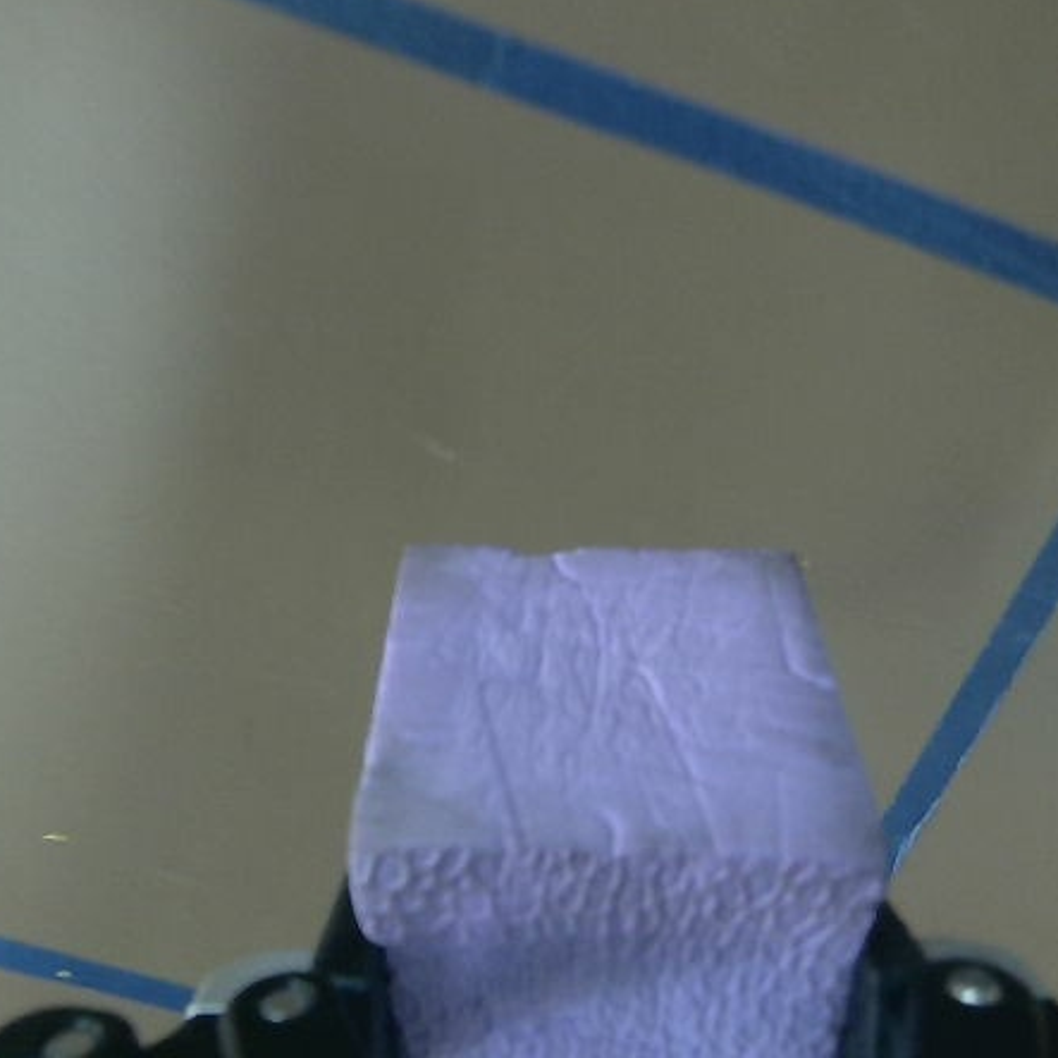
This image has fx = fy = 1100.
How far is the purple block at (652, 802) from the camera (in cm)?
12.2
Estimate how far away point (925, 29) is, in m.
0.193
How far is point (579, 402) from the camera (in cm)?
22.1
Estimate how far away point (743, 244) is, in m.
0.208
